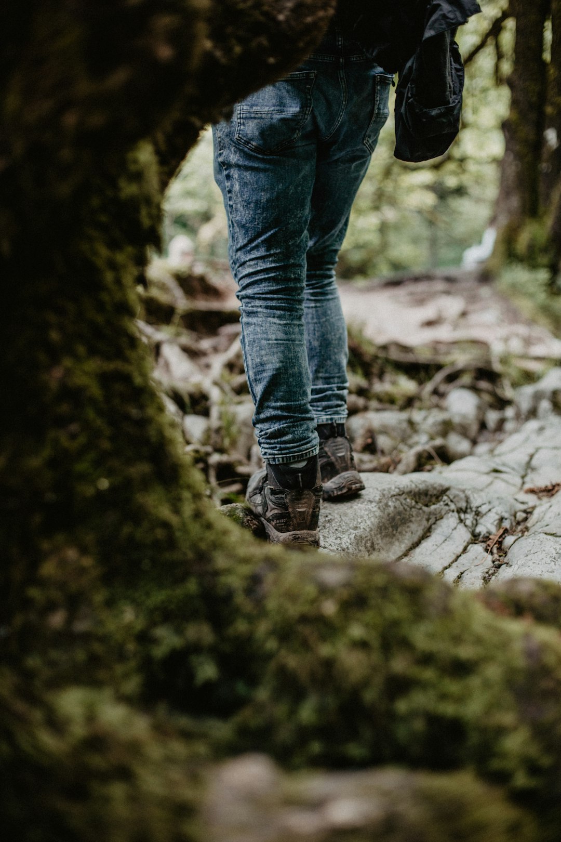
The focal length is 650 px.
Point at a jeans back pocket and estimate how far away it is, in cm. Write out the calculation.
Location: (275, 113)
Edges: (242, 145), (316, 73)
Size in pixels = √((316 - 242)² + (145 - 73)²) = 103 px
True size ≈ 18.6 cm
Depth = focal length · true size / size in pixels = 650 · 18.6 / 103 = 117.4 cm
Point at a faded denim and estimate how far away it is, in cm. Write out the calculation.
Location: (298, 232)
Edges: (281, 461), (331, 34)
Size in pixels = √((331 - 281)² + (461 - 34)²) = 430 px
True size ≈ 83.0 cm
Depth = focal length · true size / size in pixels = 650 · 83.0 / 430 = 125.5 cm
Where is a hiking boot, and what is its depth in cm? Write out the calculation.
Location: (288, 502)
Edges: (277, 465), (299, 543)
Size in pixels = √((299 - 277)² + (543 - 465)²) = 81 px
True size ≈ 16.5 cm
Depth = focal length · true size / size in pixels = 650 · 16.5 / 81 = 132.4 cm
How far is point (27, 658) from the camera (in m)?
0.69
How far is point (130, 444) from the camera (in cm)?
77.6
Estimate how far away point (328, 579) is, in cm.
71.7
